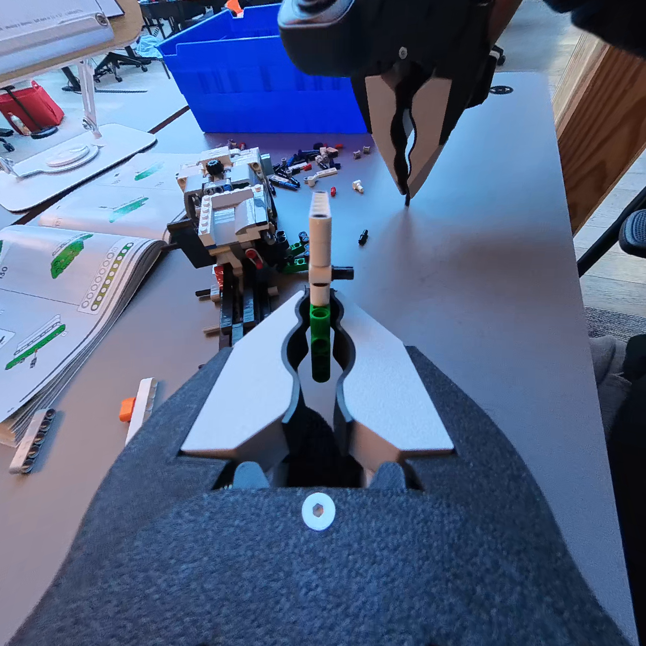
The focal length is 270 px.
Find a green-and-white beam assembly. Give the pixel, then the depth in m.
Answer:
(320, 258), 0.093 m

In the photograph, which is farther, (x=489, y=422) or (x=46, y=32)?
(x=46, y=32)

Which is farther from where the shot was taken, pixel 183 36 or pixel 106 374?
pixel 183 36

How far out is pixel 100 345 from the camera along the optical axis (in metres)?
0.218

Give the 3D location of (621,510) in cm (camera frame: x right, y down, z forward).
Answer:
(17.4, 10.9, 15.8)

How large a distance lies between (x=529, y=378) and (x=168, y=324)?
264mm

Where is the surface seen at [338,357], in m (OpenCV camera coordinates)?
(0.006, 0.014, 0.111)

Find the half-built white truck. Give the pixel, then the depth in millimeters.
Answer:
[230,216], 200 millimeters

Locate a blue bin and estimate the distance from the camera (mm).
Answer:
(265, 80), 348 mm

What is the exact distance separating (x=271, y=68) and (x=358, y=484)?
1.484ft

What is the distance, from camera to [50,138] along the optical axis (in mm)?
2566

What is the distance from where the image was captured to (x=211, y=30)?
42.7 centimetres

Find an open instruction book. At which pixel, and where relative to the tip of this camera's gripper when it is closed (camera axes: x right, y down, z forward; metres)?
[66,279], offset (-0.234, -0.025, 0.095)

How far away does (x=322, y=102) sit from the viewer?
0.356 m

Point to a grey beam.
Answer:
[33,440]

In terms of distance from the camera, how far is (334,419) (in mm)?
84

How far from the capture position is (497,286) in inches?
8.30

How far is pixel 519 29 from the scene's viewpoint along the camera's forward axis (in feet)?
9.512

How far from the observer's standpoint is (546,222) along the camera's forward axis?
0.244 metres

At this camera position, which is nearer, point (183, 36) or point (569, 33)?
point (183, 36)

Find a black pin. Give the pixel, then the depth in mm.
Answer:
(344,272), 126 mm

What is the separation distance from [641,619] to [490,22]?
32.9cm

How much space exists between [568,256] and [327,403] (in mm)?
227
